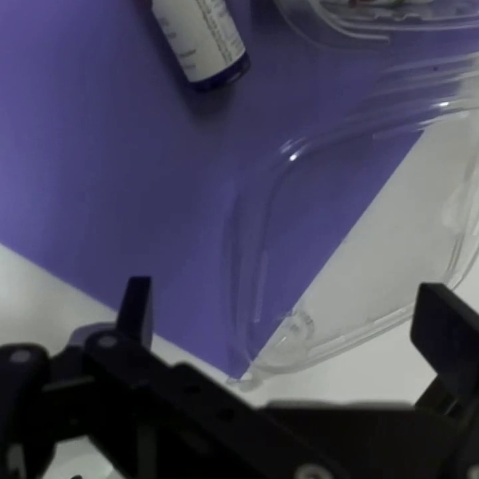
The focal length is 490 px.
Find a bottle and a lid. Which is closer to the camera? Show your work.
Bottle: at (195, 20), depth: about 16.3 cm
Lid: at (358, 223), depth: about 26.4 cm
Depths: 16.3 < 26.4
Answer: bottle
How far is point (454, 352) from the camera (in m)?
0.14
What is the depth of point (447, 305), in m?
0.14
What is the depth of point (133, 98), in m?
0.19
